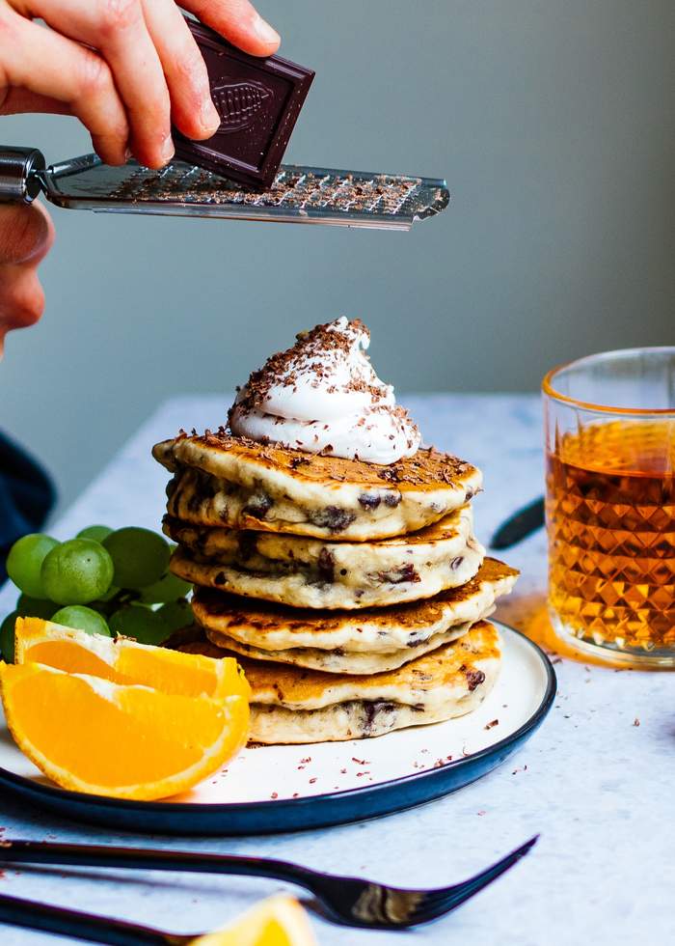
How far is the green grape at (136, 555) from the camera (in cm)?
65.9
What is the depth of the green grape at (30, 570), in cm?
65.1
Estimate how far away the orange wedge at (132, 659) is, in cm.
57.4
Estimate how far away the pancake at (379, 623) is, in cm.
58.7
